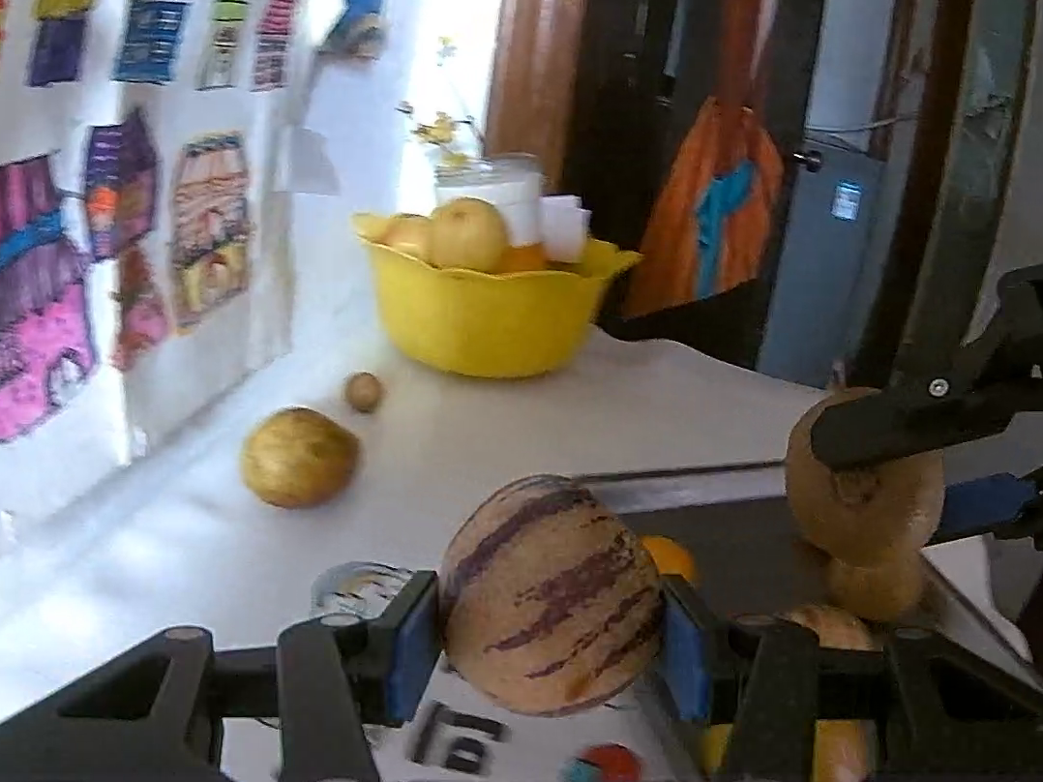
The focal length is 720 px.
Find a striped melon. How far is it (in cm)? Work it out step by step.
Location: (549, 589)
Endpoints: (462, 526), (632, 681)
Apparent span = √((632 − 462)² + (681 − 526)²) = 230 px
True span ≈ 4.3 cm
Depth = focal length × true span / apparent span = 720 × 4.3 / 230 = 13.5 cm
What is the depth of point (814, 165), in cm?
135.8
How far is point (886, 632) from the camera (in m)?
0.320
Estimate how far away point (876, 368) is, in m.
2.366
